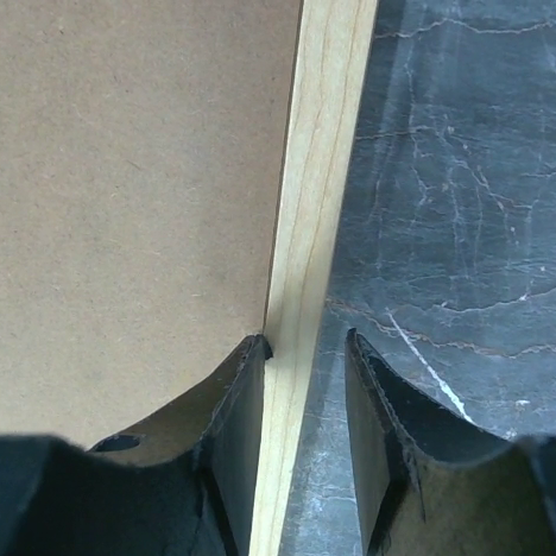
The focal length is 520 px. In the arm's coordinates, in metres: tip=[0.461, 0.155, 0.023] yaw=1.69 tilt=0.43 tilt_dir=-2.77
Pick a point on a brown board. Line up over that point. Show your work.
Brown board: at (48, 136)
Going straight down, the gripper lands at: (307, 333)
Offset right in the image: about -0.070 m
Offset up in the image: about 0.057 m
Image right, in the arm's axes = (cos(yaw), sin(yaw)) = (cos(1.69), sin(1.69)) = (-0.119, 0.993)
Image up, in the arm's axes = (-sin(yaw), cos(yaw)) = (-0.993, -0.119)
Move = offset right * image right + offset up * image up = -0.070 * (-0.119, 0.993) + 0.057 * (-0.993, -0.119) = (-0.048, -0.076) m
Target = tip + move = (0.461, 0.155) + (-0.048, -0.076) = (0.413, 0.079) m
Distance to move = sqrt((-0.048)^2 + (-0.076)^2) = 0.090 m
Lined up to begin with (within 0.02 m)? 0.090 >= 0.02, so no
